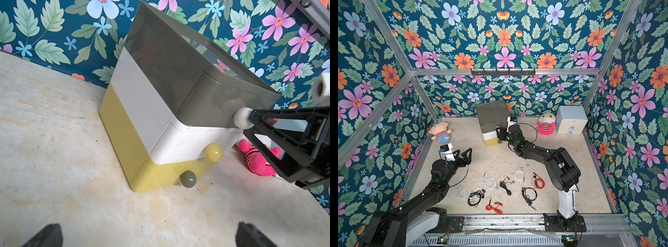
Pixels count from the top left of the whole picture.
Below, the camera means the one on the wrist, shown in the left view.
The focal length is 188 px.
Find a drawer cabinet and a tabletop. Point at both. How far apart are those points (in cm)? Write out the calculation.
Drawer cabinet: at (140, 97), depth ≈ 29.0 cm
Tabletop: at (9, 161), depth ≈ 24.7 cm
Gap in the image plane ≈ 18.9 cm
Depth gap = 29.0 - 24.7 = 4.3 cm
Distance = √(gap in the image plane² + depth gap²) = √(18.9² + 4.3²) = 19.4 cm
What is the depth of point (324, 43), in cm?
59.3
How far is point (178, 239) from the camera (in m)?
0.29
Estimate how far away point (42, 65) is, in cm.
46.2
